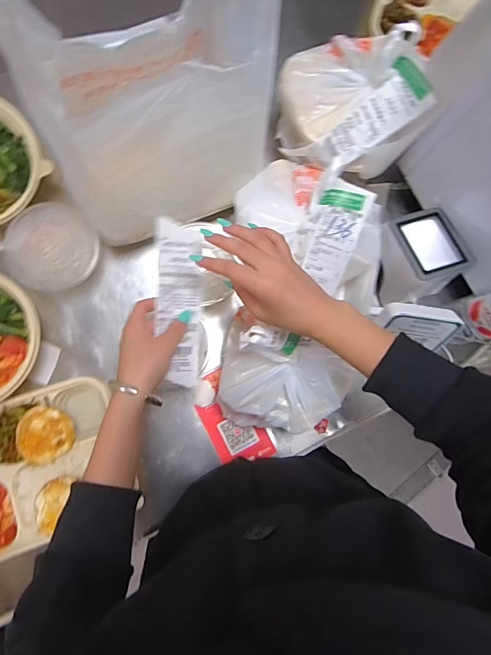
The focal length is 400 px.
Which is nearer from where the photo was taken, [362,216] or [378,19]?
[362,216]

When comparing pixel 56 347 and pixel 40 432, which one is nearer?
pixel 40 432

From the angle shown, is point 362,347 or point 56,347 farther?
point 56,347

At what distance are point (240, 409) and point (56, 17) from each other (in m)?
1.541

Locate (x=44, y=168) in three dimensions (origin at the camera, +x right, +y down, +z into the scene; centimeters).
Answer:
(-26.3, -20.9, 52.4)

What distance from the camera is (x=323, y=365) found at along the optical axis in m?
0.513

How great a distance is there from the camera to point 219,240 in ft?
1.367

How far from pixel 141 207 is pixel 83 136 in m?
0.130

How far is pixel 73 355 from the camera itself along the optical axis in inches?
22.56

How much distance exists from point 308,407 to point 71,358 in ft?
1.116

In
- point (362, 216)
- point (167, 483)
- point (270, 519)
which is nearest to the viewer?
point (270, 519)

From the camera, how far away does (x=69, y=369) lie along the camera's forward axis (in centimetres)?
57.1

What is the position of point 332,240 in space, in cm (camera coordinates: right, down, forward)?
(11.2, -11.2, 51.6)

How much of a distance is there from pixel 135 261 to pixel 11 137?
0.218 meters

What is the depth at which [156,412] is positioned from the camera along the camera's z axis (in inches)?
22.71

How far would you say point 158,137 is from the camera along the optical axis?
0.420m

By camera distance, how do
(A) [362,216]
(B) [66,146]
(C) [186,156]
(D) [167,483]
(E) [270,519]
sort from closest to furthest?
(E) [270,519] < (B) [66,146] < (C) [186,156] < (A) [362,216] < (D) [167,483]

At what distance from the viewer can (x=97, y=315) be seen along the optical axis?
58.0 centimetres

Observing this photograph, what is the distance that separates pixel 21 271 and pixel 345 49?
0.503 metres

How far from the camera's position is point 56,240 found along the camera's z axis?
529 mm

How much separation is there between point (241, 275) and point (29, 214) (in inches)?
12.72

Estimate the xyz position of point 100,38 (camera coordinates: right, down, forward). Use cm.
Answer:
(-13.8, -27.4, 38.0)

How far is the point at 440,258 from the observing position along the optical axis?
0.574m
